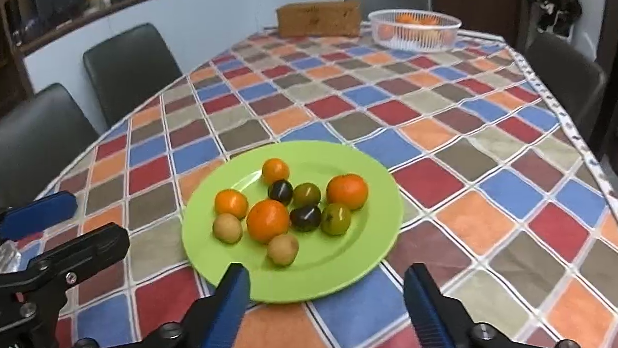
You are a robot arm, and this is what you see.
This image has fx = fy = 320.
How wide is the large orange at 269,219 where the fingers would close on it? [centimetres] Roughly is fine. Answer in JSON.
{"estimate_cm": 4}
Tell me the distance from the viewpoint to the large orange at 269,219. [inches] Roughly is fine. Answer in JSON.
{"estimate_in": 11}
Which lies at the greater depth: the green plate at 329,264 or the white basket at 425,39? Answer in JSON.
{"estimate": "white basket"}
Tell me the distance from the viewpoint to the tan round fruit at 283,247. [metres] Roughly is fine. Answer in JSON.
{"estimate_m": 0.26}
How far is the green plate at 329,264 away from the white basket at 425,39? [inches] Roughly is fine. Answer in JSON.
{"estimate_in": 28}
